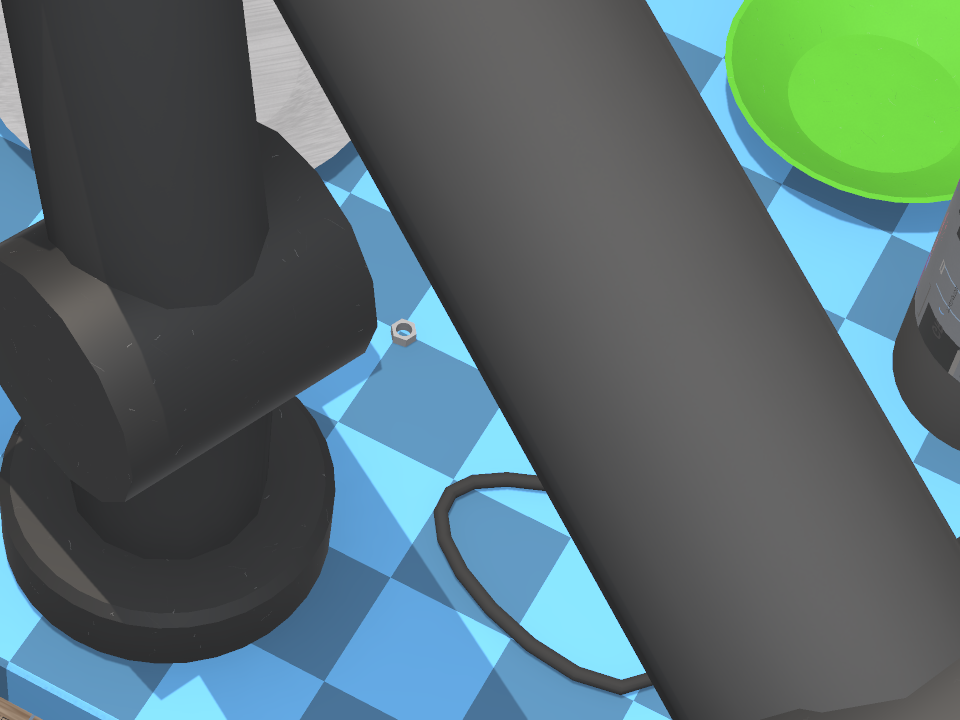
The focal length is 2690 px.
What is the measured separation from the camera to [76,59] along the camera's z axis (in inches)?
31.71

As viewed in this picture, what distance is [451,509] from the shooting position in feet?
3.495

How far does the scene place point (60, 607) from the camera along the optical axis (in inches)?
39.25

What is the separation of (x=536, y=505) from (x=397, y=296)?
0.375ft

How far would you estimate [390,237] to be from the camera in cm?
114.0

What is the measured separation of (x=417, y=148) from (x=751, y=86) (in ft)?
2.028

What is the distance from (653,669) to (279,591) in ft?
1.395

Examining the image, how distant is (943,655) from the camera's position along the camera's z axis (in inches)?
22.18

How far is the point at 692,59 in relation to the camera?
1.216 metres

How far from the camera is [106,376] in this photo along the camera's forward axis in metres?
0.867

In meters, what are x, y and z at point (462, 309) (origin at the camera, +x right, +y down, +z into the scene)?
(-0.004, -0.011, 0.596)

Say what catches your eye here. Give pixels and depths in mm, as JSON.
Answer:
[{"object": "nut", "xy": [403, 326], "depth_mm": 1111}]

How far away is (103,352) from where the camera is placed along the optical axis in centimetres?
86.8

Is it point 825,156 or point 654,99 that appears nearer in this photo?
point 654,99

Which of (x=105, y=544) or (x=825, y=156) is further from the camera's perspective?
(x=825, y=156)

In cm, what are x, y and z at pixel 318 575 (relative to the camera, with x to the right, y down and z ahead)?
(-6.2, 8.3, 103.5)

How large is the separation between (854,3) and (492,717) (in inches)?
15.92

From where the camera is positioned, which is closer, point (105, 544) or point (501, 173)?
point (501, 173)
